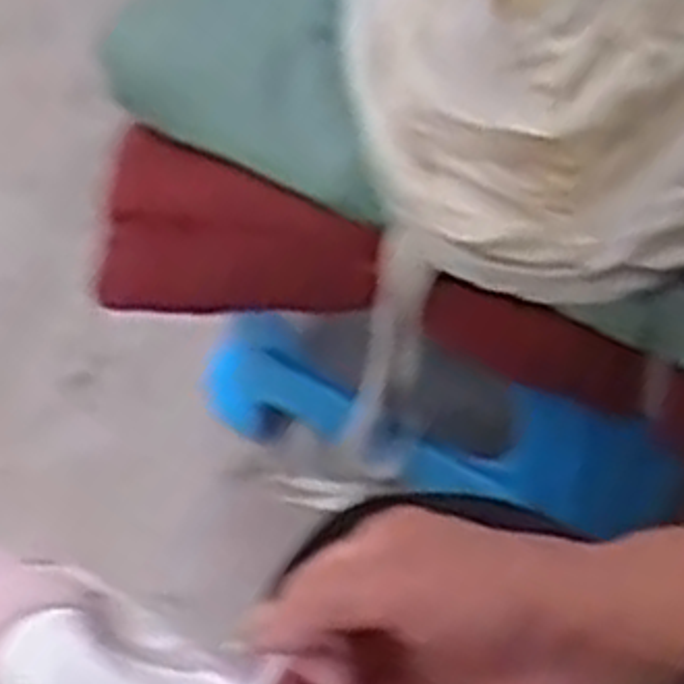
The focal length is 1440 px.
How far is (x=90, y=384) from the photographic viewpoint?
1003mm

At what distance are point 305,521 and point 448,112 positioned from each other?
0.375 m

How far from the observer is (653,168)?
0.619 m

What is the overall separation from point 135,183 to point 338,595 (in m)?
0.362

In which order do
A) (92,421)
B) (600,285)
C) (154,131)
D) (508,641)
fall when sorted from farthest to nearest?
1. (92,421)
2. (154,131)
3. (600,285)
4. (508,641)

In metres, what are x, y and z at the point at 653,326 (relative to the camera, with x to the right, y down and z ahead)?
(0.139, -0.007, 0.648)

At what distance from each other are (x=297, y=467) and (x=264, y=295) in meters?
0.226

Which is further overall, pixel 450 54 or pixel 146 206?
pixel 146 206

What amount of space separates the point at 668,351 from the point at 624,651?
0.881ft

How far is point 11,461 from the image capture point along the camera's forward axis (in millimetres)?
945

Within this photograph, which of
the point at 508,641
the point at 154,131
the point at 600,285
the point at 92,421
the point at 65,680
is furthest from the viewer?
the point at 92,421

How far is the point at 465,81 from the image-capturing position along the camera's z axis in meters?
0.637

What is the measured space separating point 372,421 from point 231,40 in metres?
0.244

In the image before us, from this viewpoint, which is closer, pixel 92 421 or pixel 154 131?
pixel 154 131

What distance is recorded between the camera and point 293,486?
941 millimetres

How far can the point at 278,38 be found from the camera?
26.66 inches

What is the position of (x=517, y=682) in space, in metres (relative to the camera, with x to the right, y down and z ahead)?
(0.054, 0.104, 0.437)

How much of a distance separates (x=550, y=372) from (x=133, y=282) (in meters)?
0.225

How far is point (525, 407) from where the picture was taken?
805mm

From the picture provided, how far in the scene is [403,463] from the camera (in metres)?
0.868

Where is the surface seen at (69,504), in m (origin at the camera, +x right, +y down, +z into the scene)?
(-0.182, 0.109, 0.955)

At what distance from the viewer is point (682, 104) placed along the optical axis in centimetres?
62.5

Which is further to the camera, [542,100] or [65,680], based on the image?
[542,100]
